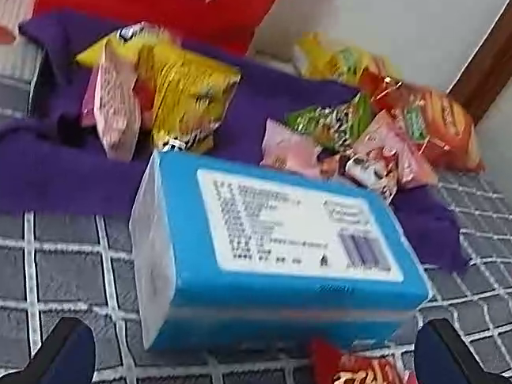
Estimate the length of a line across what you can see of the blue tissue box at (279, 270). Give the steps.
True size ≈ 9.4 cm
Opposite edges: (278, 171), (281, 341)
Apparent size = √((281 − 278)² + (341 − 171)²) = 170 px
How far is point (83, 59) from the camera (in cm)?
32.7
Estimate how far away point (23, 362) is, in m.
0.187
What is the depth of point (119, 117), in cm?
27.9
